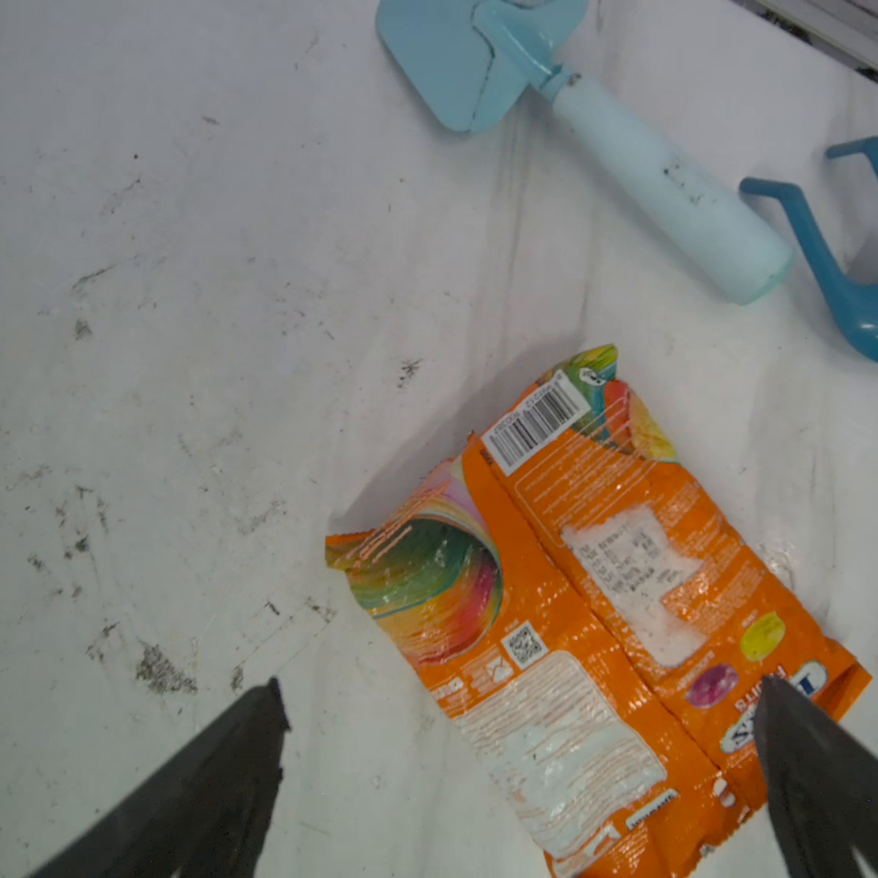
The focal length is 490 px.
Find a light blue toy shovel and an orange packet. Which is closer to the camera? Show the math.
Light blue toy shovel: pixel (470, 50), depth ≈ 18.5 cm
Orange packet: pixel (708, 623), depth ≈ 16.2 cm
Comparison: 16.2 < 18.5
Closer to the camera: orange packet
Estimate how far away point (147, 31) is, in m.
0.221
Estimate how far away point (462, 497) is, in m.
0.165
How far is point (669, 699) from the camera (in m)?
0.162
